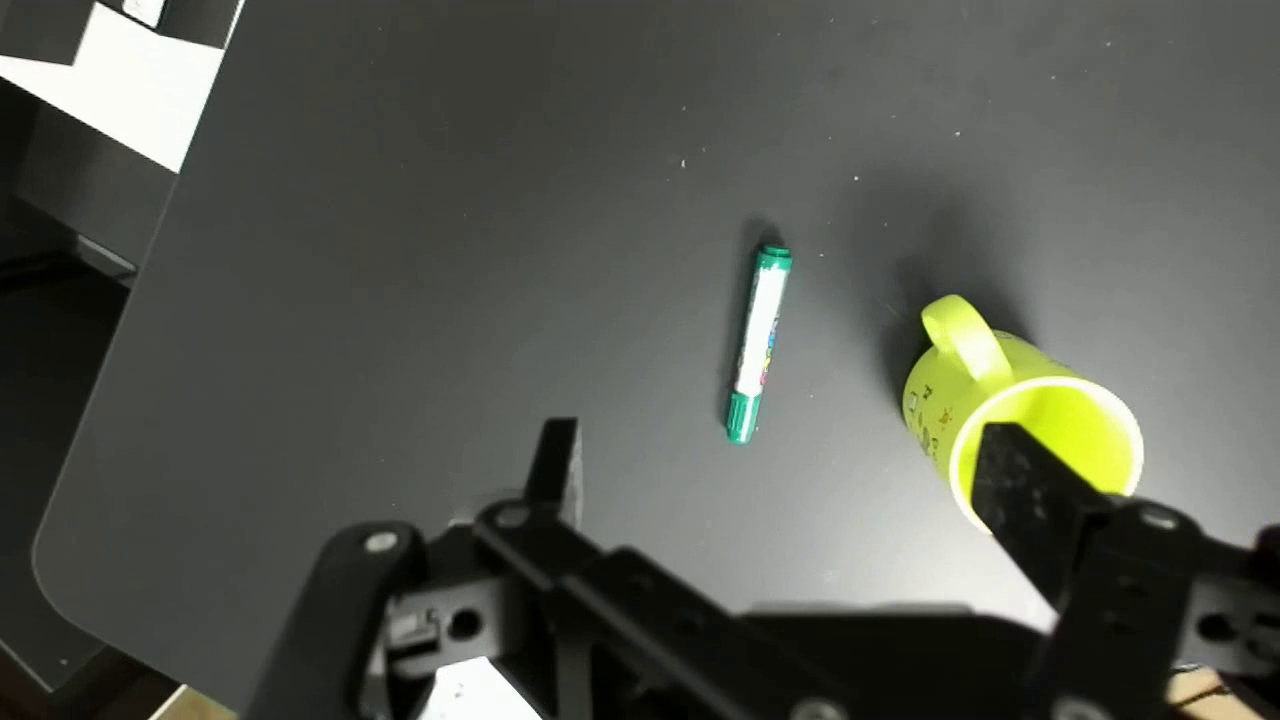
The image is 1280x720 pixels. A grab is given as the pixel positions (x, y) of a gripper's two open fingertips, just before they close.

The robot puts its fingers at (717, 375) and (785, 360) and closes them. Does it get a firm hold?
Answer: Yes

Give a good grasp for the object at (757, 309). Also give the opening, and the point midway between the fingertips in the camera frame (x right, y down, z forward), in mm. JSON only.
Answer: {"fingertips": [[723, 339], [789, 349]], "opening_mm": 39, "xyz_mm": [66, -11, 430]}

